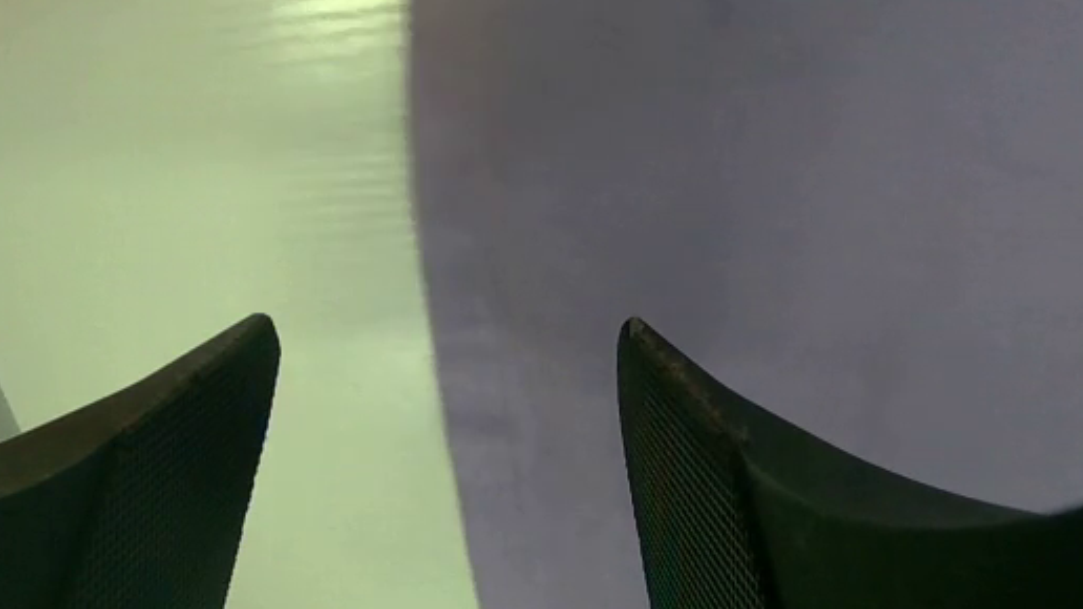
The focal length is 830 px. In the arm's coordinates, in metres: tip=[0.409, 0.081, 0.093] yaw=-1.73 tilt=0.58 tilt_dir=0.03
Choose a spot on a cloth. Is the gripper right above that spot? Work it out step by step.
Cloth: at (832, 139)
Where the gripper would land: (487, 215)
Offset right in the picture: about 0.084 m
Offset up in the picture: about 0.024 m
Picture right, in the arm's axes = (cos(yaw), sin(yaw)) = (cos(-1.73), sin(-1.73)) = (-0.159, -0.987)
Picture up, in the arm's axes = (-sin(yaw), cos(yaw)) = (0.987, -0.159)
Move = offset right * picture right + offset up * picture up = 0.084 * (-0.159, -0.987) + 0.024 * (0.987, -0.159) = (0.010, -0.087) m
New position = tip + move = (0.409, 0.081) + (0.010, -0.087) = (0.419, -0.006) m
Length of the move = sqrt(0.010^2 + (-0.087)^2) = 0.088 m
Lined up (within 0.02 m)? 0.088 >= 0.02, so no
